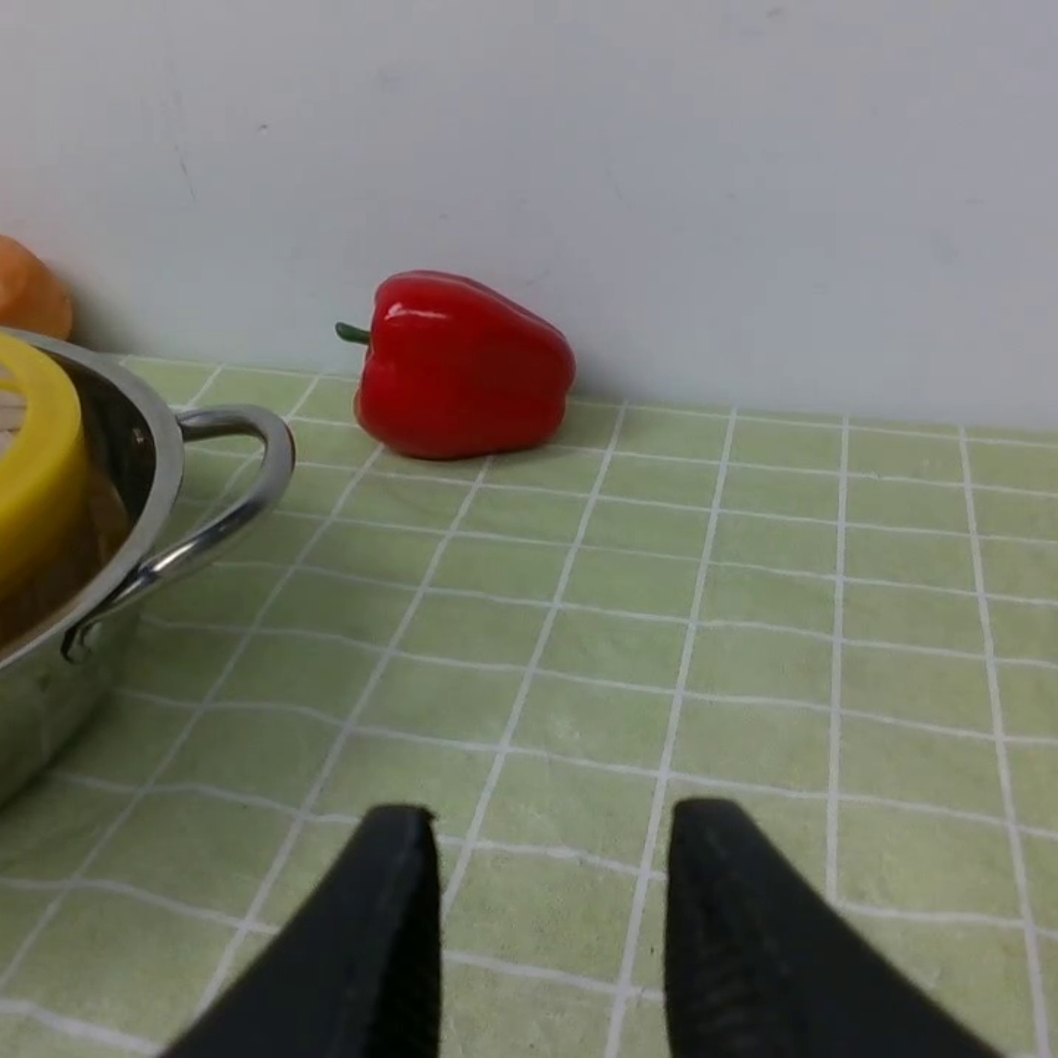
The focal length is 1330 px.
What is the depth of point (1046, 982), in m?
0.327
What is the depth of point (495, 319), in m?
0.532
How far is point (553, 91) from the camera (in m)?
0.541
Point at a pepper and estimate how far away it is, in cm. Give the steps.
Location: (466, 376)
Opposite edges: (360, 376), (568, 345)
Size in pixels = sqrt((568 - 360)^2 + (376 - 345)^2) = 210 px
Physical size ≈ 8.8 cm
Distance = focal length * physical size / size in pixels = 1330 * 8.8 / 210 = 55.7 cm
